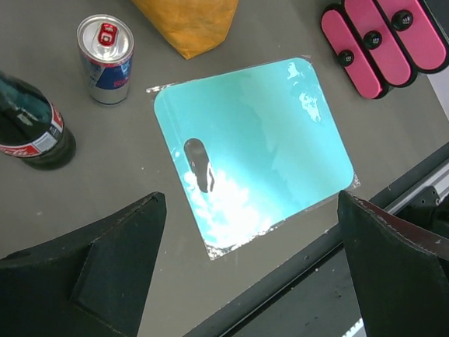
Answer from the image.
width of the can at 106,40? Reply in plain English. Answer: The can at 106,40: about 51 millimetres.
How far from the can at 106,40 is the cola bottle at 33,135? Reply in plain English. Answer: My estimate is 116 millimetres.
Order the can at 106,40 and the teal cutting board by distance to the camera: which is closest? Reply in plain English. Answer: The can, it seems.
